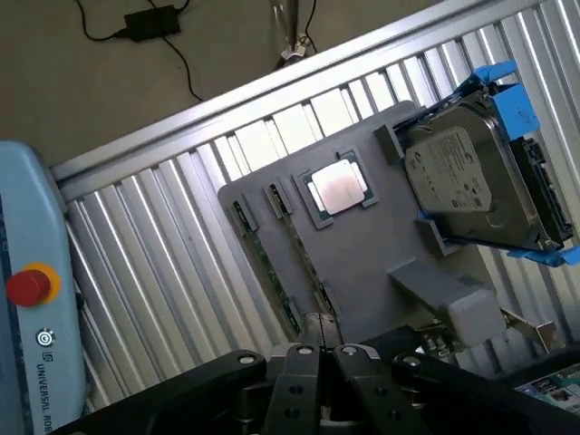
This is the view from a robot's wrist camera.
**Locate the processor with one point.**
(x=341, y=190)

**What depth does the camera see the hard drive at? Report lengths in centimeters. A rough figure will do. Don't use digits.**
Twenty-four centimetres

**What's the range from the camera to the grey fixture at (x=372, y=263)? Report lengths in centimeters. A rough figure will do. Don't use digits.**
Thirty-four centimetres

